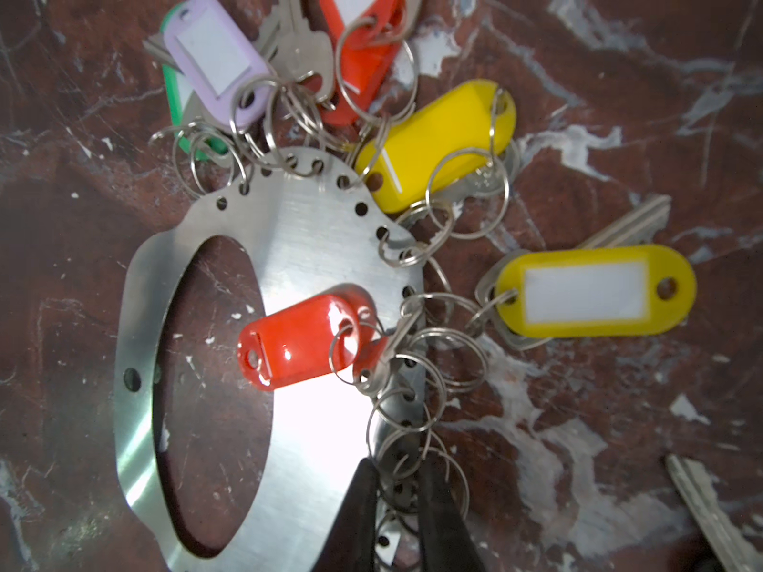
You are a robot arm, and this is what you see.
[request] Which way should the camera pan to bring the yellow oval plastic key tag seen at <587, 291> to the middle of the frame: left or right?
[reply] right
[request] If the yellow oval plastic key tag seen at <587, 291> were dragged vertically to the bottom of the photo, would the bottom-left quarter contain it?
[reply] no
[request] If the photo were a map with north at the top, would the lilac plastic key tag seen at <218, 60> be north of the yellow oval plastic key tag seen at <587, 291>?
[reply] yes
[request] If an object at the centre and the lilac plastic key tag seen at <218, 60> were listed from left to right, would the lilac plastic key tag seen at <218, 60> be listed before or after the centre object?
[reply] before
